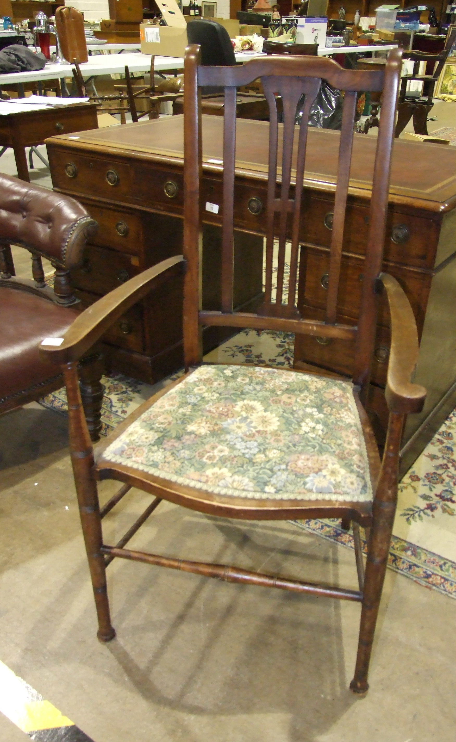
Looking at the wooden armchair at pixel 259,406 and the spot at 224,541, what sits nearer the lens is the wooden armchair at pixel 259,406.
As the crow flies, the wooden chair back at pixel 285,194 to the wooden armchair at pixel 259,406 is 0.4 metres.
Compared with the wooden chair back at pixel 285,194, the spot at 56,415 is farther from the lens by 0.6 metres.
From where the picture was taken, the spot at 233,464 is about 1.6 metres away.
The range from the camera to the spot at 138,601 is 1.8 metres.
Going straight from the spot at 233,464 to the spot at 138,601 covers 0.5 metres.
